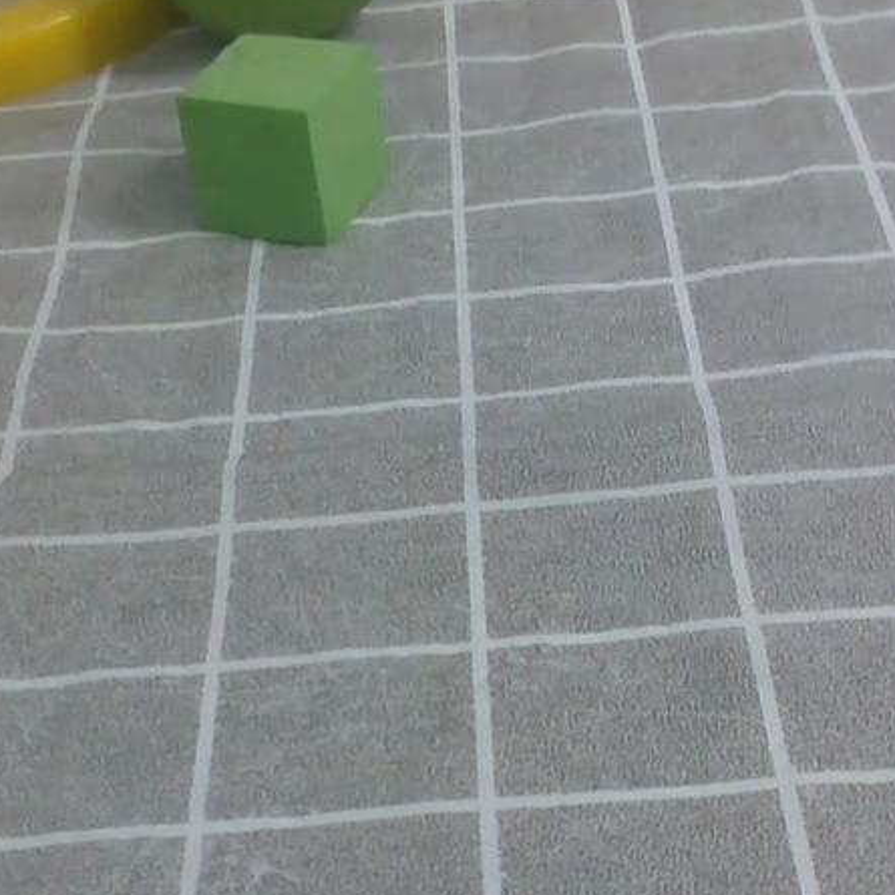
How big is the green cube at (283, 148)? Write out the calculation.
Actual span ≈ 4.9 cm
Edge pixels: (283, 37), (283, 242)
Apparent span = 242 - 37 = 205 px
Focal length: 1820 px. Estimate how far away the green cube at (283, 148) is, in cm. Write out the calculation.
Depth = focal length · actual span / apparent span = 1820 · 4.9 / 205 = 43.5 cm
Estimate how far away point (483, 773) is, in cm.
31.0
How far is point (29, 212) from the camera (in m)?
0.472
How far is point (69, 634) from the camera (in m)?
0.347
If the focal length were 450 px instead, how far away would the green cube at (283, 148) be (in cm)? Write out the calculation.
Depth = focal length · actual span / apparent span = 450 · 4.9 / 205 = 10.8 cm
